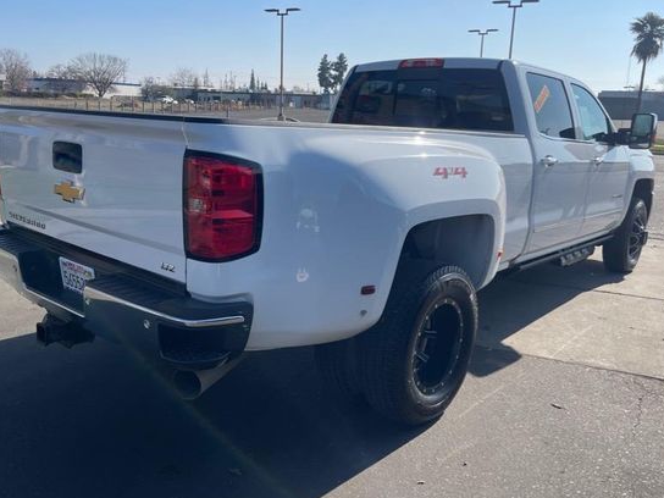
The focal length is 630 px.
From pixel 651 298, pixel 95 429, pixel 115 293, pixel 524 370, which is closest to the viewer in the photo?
pixel 115 293

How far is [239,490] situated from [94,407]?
114 cm

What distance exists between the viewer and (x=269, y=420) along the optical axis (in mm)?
3449

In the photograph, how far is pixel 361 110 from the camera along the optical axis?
17.7ft

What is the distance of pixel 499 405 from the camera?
369 cm

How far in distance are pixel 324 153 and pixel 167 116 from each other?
66 centimetres

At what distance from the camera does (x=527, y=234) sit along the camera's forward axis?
4434 millimetres

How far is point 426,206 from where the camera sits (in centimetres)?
309

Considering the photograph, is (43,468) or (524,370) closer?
(43,468)

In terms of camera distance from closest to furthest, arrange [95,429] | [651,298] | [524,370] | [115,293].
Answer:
[115,293] < [95,429] < [524,370] < [651,298]

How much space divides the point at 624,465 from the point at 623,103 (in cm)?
5908

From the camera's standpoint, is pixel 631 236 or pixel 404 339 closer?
pixel 404 339

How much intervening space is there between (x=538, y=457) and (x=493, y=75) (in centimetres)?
265

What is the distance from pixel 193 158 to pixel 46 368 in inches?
89.3

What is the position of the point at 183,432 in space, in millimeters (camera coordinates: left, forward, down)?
(763, 3286, 944)

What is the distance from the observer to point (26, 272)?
3.31 meters

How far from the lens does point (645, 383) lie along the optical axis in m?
4.08

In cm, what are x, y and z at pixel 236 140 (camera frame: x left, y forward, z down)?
(37, 241, -41)

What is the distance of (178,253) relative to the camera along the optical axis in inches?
102

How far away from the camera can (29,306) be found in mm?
5105

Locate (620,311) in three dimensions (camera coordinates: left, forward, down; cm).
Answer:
(-250, 551, 54)

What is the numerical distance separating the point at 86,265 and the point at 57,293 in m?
0.34

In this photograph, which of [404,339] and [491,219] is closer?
[404,339]
